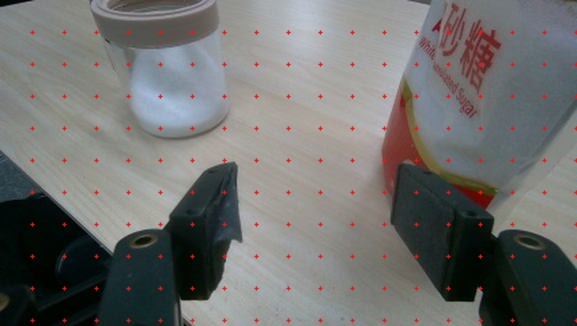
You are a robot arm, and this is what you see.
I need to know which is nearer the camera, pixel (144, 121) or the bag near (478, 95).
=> The bag near (478, 95)
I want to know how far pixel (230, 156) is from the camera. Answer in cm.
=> 22.5 cm
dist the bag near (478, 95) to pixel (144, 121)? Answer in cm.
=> 22.0 cm
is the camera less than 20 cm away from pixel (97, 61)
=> No
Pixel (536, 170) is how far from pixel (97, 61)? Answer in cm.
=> 39.7 cm
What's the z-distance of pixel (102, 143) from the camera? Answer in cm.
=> 23.4 cm
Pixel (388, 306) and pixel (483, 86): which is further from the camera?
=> Pixel (388, 306)
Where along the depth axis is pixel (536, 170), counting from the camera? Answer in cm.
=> 10.9 cm
